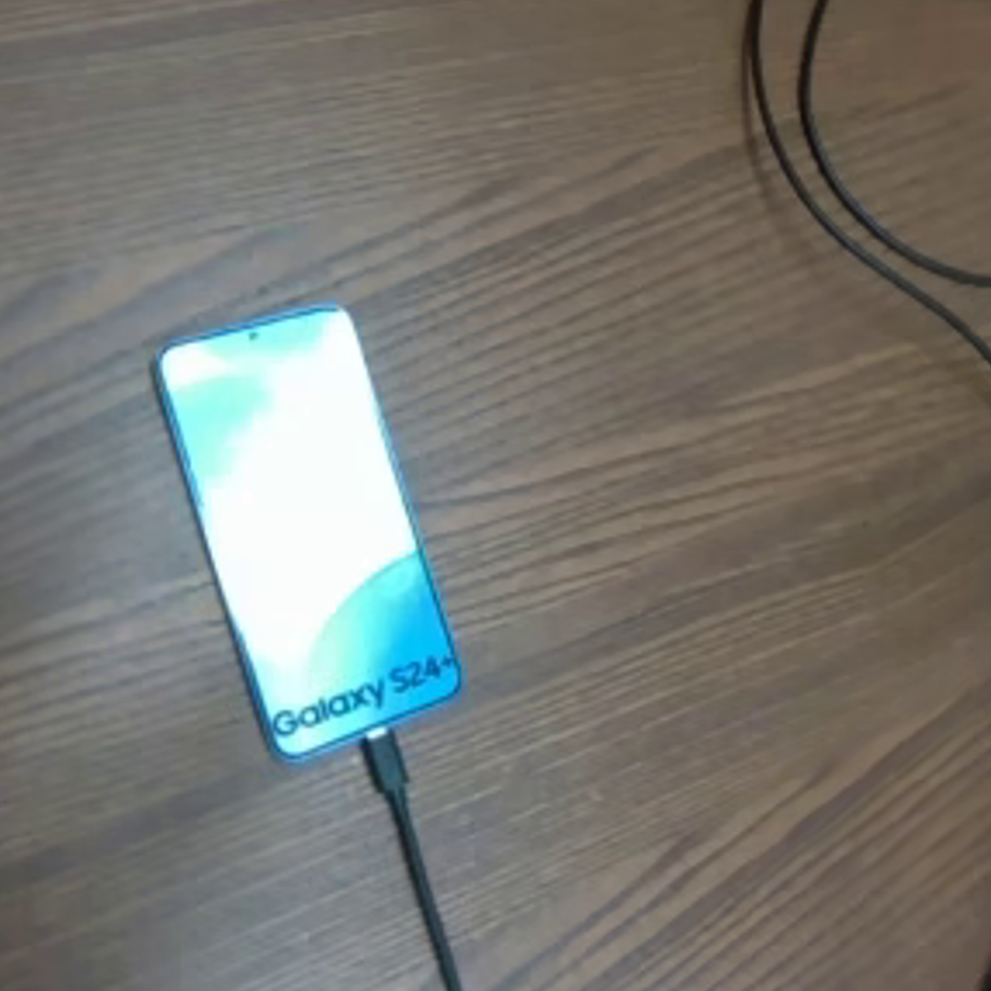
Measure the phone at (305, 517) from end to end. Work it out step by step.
Actual span ≈ 15.5 cm
Edge pixels: (245, 325), (370, 725)
Span in pixels = √((370 - 245)² + (725 - 325)²) = 419 px
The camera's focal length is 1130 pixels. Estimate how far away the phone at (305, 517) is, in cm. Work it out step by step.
Depth = focal length × actual span / span in pixels = 1130 × 15.5 / 419 = 41.8 cm
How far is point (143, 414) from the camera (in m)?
0.412
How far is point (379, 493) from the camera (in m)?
0.429
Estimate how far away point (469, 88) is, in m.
0.486
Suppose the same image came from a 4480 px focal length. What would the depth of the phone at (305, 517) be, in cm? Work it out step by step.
Depth = focal length × actual span / span in pixels = 4480 × 15.5 / 419 = 165.7 cm
